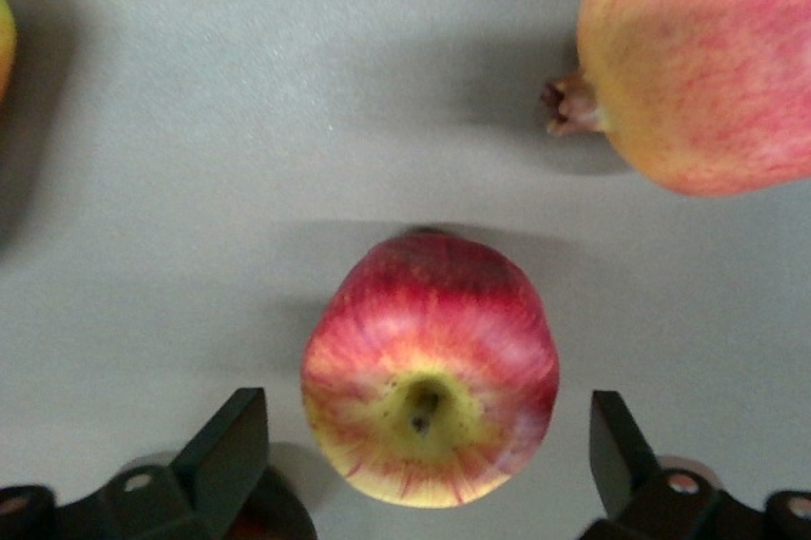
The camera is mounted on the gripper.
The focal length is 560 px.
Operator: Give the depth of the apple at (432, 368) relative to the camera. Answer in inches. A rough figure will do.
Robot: Its depth is about 5 in.
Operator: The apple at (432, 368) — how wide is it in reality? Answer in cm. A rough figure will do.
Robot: Approximately 6 cm.
